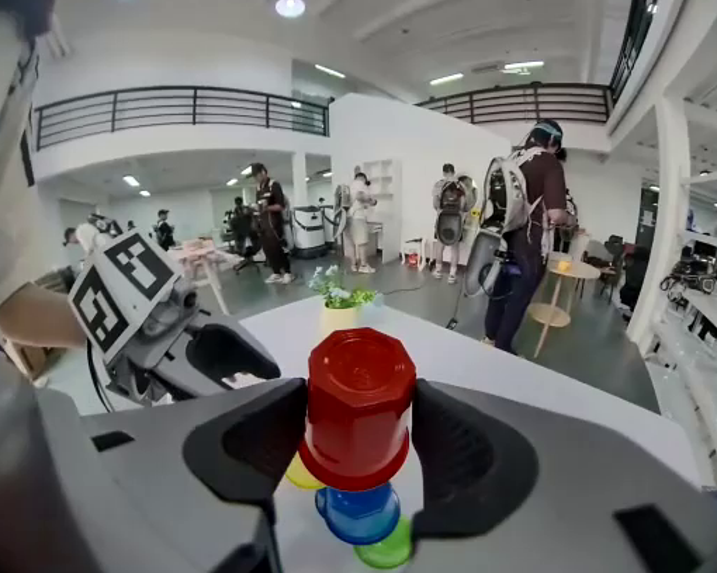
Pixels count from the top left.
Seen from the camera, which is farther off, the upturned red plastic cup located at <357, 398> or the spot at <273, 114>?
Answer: The spot at <273, 114>
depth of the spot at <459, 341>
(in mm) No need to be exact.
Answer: 524mm
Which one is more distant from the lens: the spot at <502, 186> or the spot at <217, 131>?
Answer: The spot at <217, 131>
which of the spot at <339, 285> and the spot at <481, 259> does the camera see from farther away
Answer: The spot at <481, 259>
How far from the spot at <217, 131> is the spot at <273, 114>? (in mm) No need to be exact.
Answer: 1267mm
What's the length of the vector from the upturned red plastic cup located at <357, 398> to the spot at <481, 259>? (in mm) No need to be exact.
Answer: 1493mm
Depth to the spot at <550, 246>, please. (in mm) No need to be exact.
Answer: 999mm
